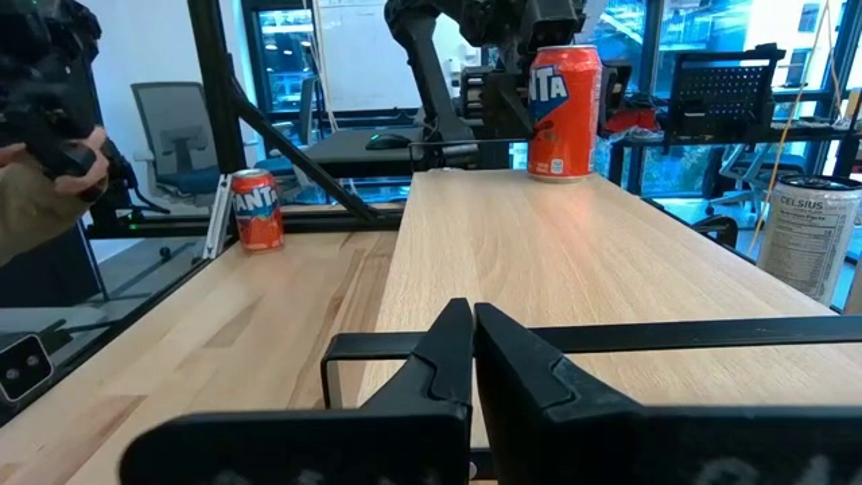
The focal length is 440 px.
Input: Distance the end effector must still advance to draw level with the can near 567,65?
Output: 0.316 m
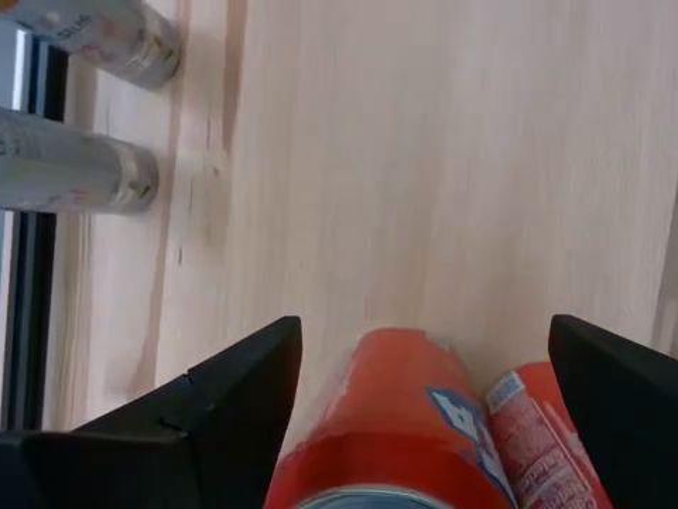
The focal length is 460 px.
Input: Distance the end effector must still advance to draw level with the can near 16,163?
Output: 0.136 m
